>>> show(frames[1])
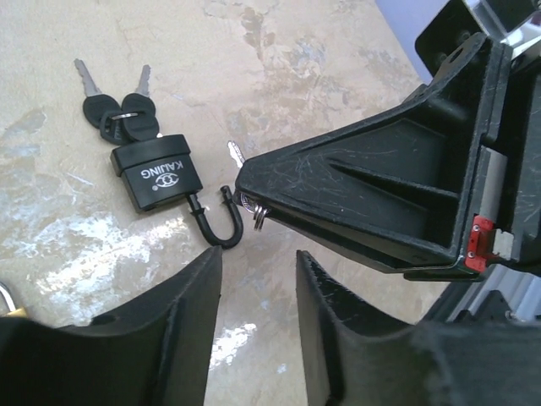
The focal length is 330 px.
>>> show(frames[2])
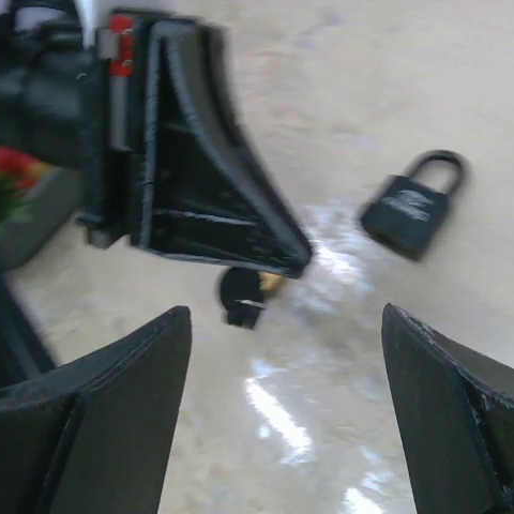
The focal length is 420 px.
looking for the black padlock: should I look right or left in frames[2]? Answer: right
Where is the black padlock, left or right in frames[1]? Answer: left
